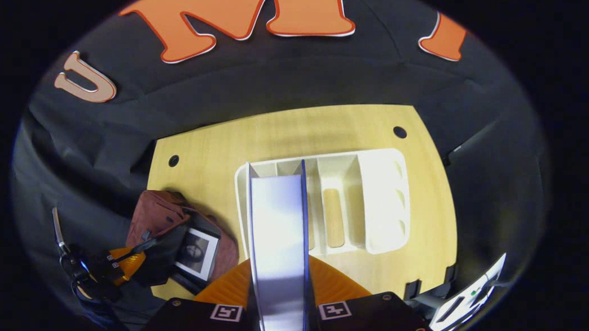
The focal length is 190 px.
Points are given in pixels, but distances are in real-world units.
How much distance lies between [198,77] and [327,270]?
0.47 metres

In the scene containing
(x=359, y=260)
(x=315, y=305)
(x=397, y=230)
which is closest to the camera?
(x=315, y=305)

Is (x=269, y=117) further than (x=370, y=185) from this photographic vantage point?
Yes

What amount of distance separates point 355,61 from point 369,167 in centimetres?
27.5

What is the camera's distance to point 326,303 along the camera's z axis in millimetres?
66

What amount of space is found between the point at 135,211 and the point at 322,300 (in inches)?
24.99

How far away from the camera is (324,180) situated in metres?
0.49

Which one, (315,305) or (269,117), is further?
(269,117)

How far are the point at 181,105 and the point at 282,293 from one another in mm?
561

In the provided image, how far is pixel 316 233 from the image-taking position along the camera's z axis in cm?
44.4

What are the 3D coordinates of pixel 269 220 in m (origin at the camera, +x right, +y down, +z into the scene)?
(-0.014, 0.038, 0.104)

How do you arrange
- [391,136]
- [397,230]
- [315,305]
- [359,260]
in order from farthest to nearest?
[391,136] > [359,260] > [397,230] > [315,305]

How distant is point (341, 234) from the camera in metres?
0.45

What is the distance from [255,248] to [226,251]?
1.345 feet

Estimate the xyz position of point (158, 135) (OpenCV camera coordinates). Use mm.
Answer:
(-573, -166, 617)

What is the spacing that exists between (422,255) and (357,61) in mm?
622

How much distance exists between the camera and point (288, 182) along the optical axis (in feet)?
0.37

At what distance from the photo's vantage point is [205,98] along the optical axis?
43.9cm

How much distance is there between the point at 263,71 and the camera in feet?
1.20

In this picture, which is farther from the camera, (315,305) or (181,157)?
(181,157)

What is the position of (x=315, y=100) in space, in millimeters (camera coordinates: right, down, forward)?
(72, -240, 560)

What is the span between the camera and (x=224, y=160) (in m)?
0.58

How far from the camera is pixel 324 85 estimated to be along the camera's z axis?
1.494 feet
